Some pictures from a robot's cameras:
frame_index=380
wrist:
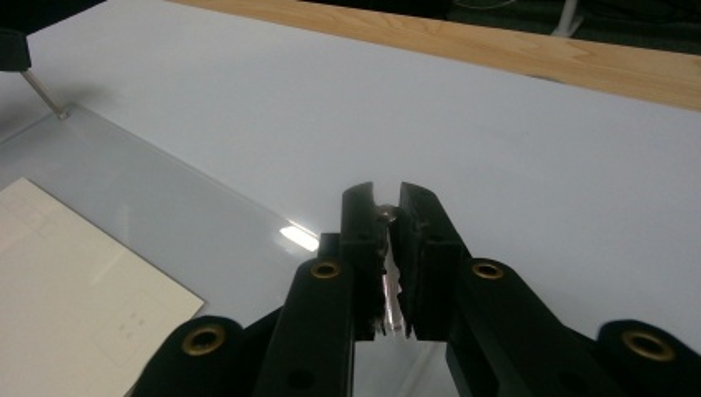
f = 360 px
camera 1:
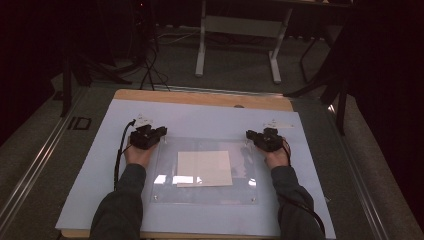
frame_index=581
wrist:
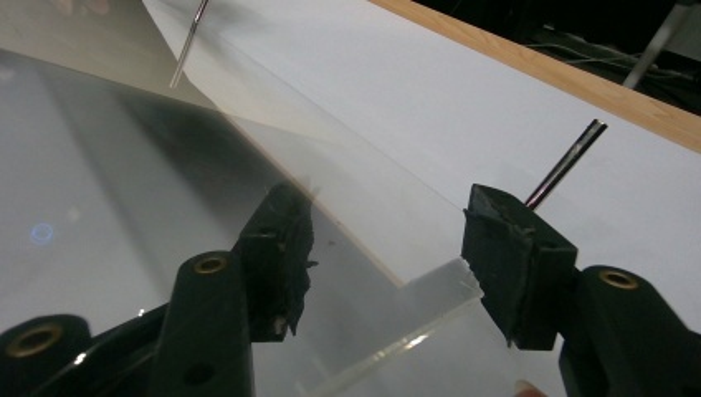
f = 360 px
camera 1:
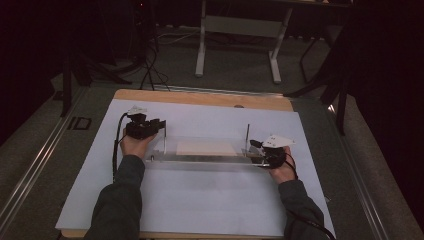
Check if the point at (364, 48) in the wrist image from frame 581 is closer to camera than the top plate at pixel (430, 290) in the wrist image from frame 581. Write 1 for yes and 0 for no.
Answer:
0
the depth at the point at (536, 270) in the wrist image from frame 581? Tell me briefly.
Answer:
0.072 m.
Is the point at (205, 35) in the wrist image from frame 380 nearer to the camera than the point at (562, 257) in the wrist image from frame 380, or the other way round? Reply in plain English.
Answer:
The point at (562, 257) in the wrist image from frame 380, I think.
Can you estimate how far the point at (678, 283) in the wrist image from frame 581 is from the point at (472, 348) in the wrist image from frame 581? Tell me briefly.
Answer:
Straight line: 0.108 m.
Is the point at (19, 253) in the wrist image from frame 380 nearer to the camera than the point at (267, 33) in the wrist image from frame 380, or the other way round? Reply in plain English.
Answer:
Closer: the point at (19, 253) in the wrist image from frame 380
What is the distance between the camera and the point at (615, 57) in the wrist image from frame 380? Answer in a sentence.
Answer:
It's about 0.264 m away.
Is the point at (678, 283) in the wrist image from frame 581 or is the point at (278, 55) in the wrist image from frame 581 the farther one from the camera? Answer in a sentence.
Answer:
The farther one is the point at (278, 55) in the wrist image from frame 581.
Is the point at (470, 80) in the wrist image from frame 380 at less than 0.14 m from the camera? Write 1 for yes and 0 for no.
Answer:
0
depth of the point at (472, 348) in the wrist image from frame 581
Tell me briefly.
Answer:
Depth: 0.142 m.
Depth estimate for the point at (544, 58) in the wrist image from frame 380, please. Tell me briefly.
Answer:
Estimated at 0.276 m.
